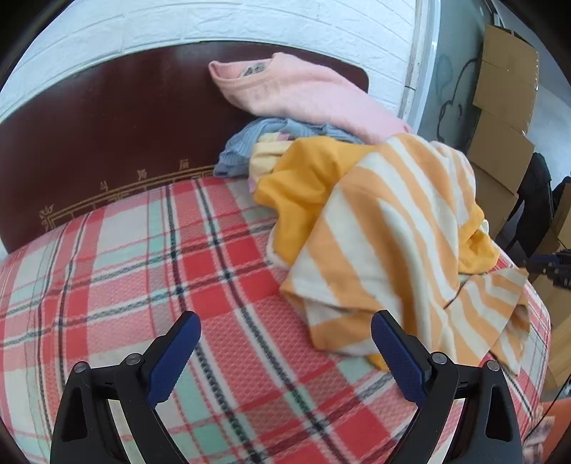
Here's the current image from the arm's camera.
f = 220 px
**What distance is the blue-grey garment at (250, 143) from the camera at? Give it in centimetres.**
26.3 centimetres.

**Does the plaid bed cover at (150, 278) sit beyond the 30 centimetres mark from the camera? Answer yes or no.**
No.

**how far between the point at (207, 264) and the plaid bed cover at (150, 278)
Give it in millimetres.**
64 millimetres.

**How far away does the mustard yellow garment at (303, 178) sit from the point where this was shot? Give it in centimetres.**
21.2 centimetres.

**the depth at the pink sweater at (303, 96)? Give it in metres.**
0.263 metres.

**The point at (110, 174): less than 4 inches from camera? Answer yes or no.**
No.

